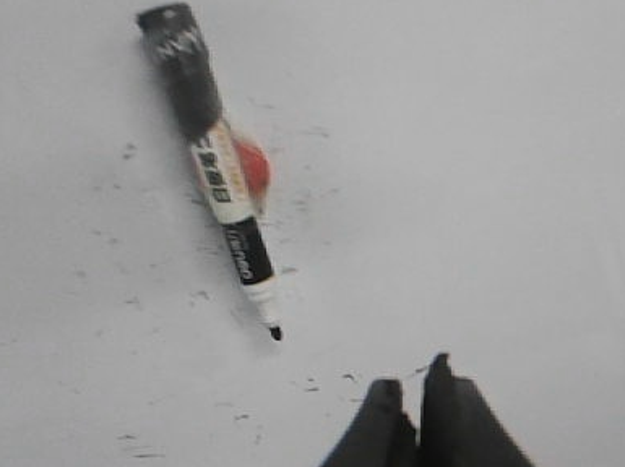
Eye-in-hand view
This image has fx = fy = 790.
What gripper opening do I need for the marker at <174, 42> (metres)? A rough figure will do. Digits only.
0.02
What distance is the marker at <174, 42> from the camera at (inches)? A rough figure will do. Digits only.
11
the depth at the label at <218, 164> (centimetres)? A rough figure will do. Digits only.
31
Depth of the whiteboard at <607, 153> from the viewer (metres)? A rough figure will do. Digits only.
0.36
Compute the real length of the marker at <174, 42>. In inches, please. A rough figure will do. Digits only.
5
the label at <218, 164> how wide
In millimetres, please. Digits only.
17
